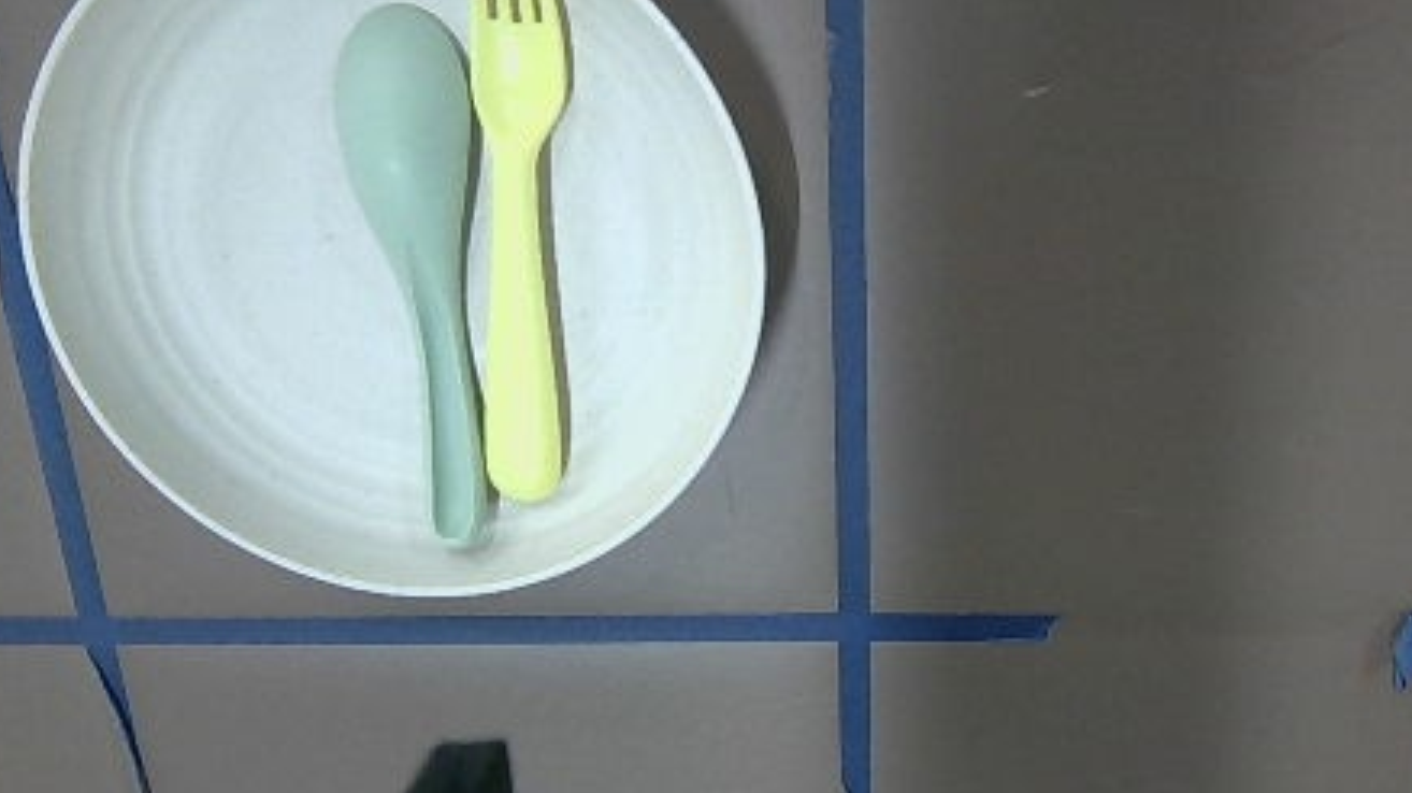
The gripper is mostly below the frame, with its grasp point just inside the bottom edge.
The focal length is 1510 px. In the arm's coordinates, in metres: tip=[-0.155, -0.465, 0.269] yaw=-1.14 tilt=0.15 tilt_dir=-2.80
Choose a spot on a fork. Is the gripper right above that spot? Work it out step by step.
Fork: pixel (517, 4)
Where the gripper would land: (929, 199)
Offset right in the picture ≈ -0.106 m
Offset up in the picture ≈ 0.055 m
Picture right, in the arm's axes = (cos(yaw), sin(yaw)) = (cos(-1.14), sin(-1.14)) = (0.418, -0.909)
Picture up, in the arm's axes = (-sin(yaw), cos(yaw)) = (0.909, 0.418)
Move = offset right · picture right + offset up · picture up = -0.106 · (0.418, -0.909) + 0.055 · (0.909, 0.418) = (0.006, 0.119) m
Target = tip + move = (-0.155, -0.465) + (0.006, 0.119) = (-0.149, -0.346) m
Distance to move = √(0.006² + 0.119²) = 0.119 m
Lined up (within 0.02 m)? 0.119 ≥ 0.02, so no
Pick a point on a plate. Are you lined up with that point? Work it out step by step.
Plate: pixel (217, 294)
Where the gripper would land: (929, 199)
Offset right in the picture ≈ -0.200 m
Offset up in the picture ≈ -0.023 m
Picture right, in the arm's axes = (cos(yaw), sin(yaw)) = (cos(-1.14), sin(-1.14)) = (0.418, -0.909)
Picture up, in the arm's axes = (-sin(yaw), cos(yaw)) = (0.909, 0.418)
Move = offset right · picture right + offset up · picture up = -0.200 · (0.418, -0.909) + (-0.023) · (0.909, 0.418) = (-0.105, 0.172) m
Target = tip + move = (-0.155, -0.465) + (-0.105, 0.172) = (-0.260, -0.293) m
Distance to move = √((-0.105)² + 0.172²) = 0.202 m
Lined up (within 0.02 m)? 0.202 ≥ 0.02, so no
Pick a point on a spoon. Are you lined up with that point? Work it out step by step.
Spoon: pixel (401, 95)
Where the gripper would land: (929, 199)
Offset right in the picture ≈ -0.138 m
Offset up in the picture ≈ 0.034 m
Picture right, in the arm's axes = (cos(yaw), sin(yaw)) = (cos(-1.14), sin(-1.14)) = (0.418, -0.909)
Picture up, in the arm's axes = (-sin(yaw), cos(yaw)) = (0.909, 0.418)
Move = offset right · picture right + offset up · picture up = -0.138 · (0.418, -0.909) + 0.034 · (0.909, 0.418) = (-0.027, 0.140) m
Target = tip + move = (-0.155, -0.465) + (-0.027, 0.140) = (-0.182, -0.325) m
Distance to move = √((-0.027)² + 0.140²) = 0.143 m
Lined up (within 0.02 m)? 0.143 ≥ 0.02, so no
